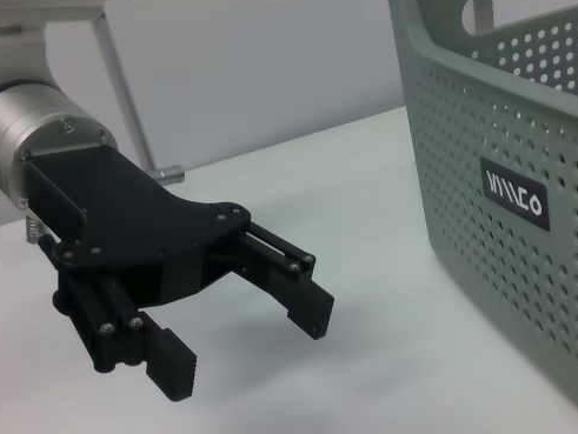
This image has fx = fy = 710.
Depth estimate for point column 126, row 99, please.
73.1 cm
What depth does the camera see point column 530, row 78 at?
49.5 cm
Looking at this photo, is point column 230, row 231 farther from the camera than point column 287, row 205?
No
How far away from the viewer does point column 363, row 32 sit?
74.9 cm
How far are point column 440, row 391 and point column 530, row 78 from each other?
24.5 cm
